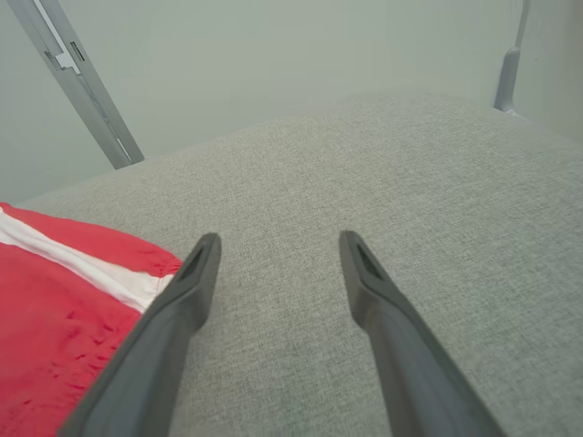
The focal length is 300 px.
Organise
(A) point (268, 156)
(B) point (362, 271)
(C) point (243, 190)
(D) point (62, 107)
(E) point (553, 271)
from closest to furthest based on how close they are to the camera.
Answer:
(B) point (362, 271) < (E) point (553, 271) < (C) point (243, 190) < (A) point (268, 156) < (D) point (62, 107)

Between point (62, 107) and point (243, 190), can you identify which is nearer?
point (243, 190)

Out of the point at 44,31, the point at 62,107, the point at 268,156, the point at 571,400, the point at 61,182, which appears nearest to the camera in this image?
the point at 571,400

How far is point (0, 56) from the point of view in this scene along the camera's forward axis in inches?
19.05

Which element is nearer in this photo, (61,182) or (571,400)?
(571,400)

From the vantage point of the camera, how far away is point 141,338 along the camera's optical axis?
65 millimetres

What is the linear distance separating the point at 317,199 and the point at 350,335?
0.108 metres

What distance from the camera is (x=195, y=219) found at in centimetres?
23.7

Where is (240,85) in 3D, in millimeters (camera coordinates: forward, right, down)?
(644, -111, -291)

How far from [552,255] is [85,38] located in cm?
72.2

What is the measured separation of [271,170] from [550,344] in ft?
0.715

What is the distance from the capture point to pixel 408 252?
18.2 cm

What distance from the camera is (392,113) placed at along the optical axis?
32.5 cm

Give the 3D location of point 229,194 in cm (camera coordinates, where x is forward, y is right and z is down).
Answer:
(25.6, -5.3, -2.1)

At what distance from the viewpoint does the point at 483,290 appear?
6.25 inches

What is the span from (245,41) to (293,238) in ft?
1.805

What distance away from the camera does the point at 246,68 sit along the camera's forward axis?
62.8cm

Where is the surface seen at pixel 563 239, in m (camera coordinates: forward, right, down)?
(0.174, 0.151, 0.012)

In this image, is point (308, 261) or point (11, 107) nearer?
point (308, 261)

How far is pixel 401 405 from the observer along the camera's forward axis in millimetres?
62

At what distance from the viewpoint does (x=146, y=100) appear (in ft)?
2.002

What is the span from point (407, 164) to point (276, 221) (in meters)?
0.117

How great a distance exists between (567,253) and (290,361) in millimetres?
158
